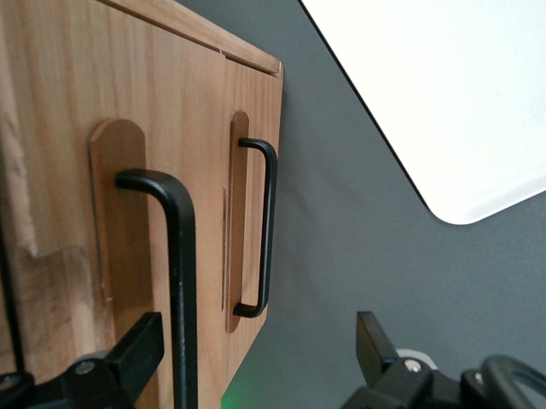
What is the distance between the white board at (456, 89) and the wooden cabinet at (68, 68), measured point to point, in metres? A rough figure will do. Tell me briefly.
Approximately 0.34 meters.
